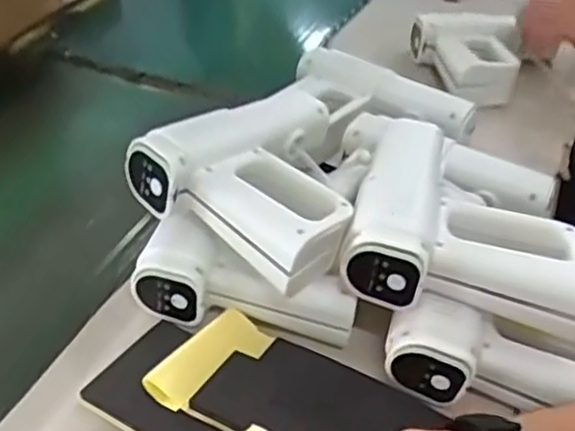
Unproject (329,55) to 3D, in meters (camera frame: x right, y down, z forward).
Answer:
(0.049, -0.188, 0.809)

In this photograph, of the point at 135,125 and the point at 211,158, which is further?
the point at 135,125

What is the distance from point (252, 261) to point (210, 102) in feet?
1.29

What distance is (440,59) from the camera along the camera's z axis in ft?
2.96

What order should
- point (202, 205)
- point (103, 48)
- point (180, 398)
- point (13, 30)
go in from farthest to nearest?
point (103, 48)
point (13, 30)
point (202, 205)
point (180, 398)

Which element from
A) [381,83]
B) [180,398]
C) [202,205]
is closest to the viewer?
[180,398]

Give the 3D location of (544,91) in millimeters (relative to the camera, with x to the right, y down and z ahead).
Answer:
(337, -163, 896)

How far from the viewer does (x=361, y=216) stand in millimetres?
513

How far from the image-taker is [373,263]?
0.50 meters

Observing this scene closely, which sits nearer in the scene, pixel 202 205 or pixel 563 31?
pixel 202 205

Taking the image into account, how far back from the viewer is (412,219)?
1.676ft

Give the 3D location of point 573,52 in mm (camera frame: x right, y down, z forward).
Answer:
(378, -215, 903)

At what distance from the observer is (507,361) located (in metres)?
0.51

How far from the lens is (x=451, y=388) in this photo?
19.97 inches

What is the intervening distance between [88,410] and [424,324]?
253mm

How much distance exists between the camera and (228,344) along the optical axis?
528 mm

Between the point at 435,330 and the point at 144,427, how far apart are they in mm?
222

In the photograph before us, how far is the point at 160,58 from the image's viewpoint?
1.32 metres

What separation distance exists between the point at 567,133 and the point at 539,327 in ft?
1.38

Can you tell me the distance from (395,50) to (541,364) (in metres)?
0.59

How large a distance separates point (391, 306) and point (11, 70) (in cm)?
63.1

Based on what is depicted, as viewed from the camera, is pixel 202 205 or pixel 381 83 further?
pixel 381 83

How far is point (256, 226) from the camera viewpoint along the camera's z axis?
51.1 centimetres
